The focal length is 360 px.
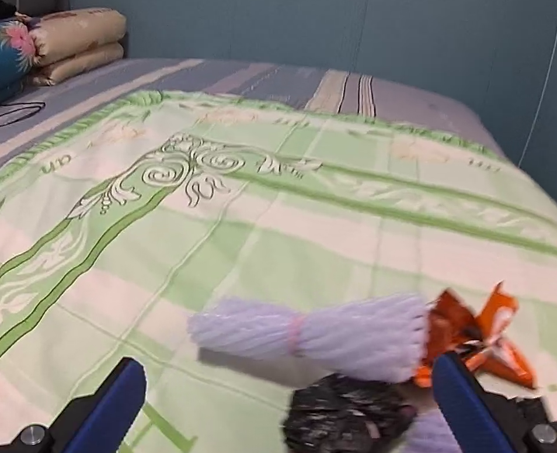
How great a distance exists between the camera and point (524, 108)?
1.28 metres

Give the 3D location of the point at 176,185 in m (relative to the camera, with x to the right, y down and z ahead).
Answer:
(-0.129, -0.053, 0.438)

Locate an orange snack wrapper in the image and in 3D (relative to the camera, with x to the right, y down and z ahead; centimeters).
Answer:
(493, 335), at (16.1, 7.8, 22.5)

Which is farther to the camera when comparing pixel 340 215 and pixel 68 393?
pixel 340 215

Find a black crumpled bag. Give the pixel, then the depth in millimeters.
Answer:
[341, 437], 146 millimeters

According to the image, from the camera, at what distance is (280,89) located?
1083 mm

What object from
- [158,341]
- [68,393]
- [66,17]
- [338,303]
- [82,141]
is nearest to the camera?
[68,393]

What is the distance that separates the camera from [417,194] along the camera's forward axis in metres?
0.45

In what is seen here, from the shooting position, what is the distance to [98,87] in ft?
3.62

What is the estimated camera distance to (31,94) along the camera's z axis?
3.584 feet

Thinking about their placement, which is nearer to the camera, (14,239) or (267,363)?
(267,363)

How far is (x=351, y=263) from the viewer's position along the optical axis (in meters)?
0.34

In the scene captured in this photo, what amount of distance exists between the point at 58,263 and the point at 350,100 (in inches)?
36.64

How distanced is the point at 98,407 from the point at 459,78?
166.2 cm

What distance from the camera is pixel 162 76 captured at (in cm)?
122.5

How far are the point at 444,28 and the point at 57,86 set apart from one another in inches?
63.07

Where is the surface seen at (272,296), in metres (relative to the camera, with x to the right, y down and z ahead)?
(-0.005, 0.058, 0.296)

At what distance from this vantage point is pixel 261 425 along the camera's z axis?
196 mm

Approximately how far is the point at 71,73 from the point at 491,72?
1817mm

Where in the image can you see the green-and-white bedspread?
(230,235)

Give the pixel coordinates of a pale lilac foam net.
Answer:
[312,332]
